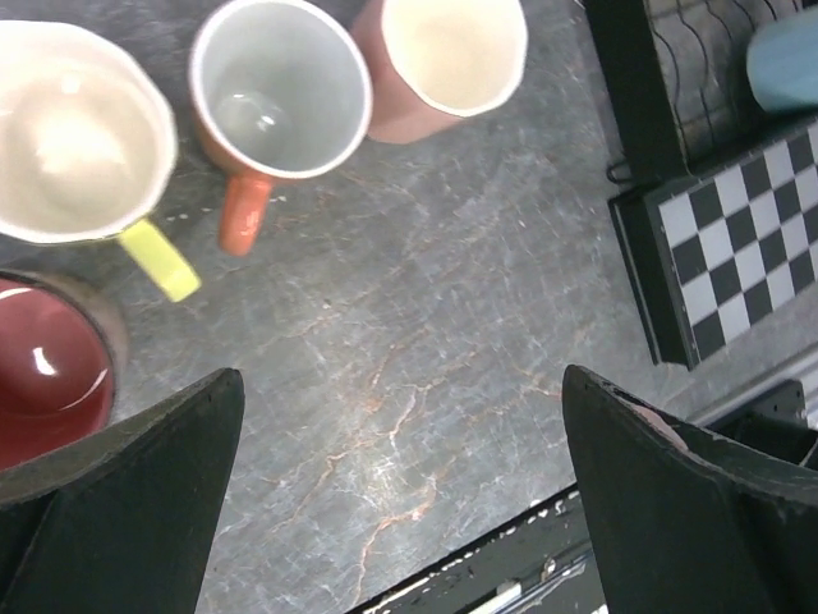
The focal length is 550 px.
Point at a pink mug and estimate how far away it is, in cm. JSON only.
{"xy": [441, 47], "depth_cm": 33.5}
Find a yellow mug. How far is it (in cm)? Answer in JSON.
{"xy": [42, 128], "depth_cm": 28.1}
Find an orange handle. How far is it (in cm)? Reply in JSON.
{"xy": [249, 188], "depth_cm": 26.5}
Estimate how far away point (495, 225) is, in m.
0.42
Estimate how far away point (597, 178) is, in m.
0.46
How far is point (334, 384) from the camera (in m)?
0.38
